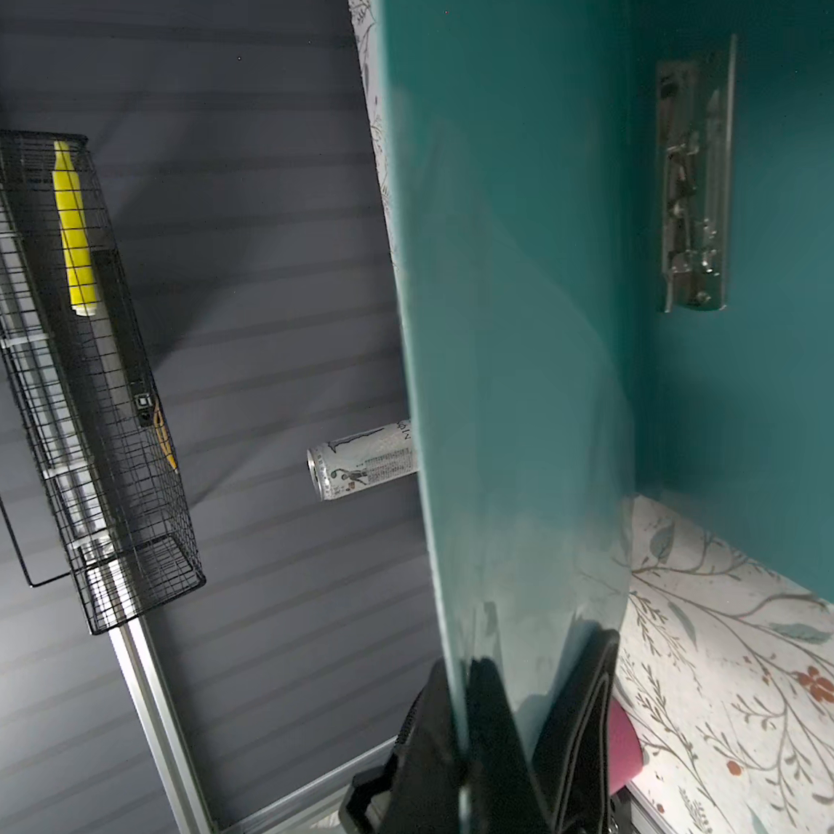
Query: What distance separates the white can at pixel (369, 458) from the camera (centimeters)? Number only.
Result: 51.5
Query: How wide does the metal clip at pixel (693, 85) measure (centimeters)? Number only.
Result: 3.2
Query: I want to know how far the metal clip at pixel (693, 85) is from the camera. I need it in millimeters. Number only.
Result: 201
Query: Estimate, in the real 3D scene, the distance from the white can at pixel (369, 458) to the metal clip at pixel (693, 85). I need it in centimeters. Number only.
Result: 40.9
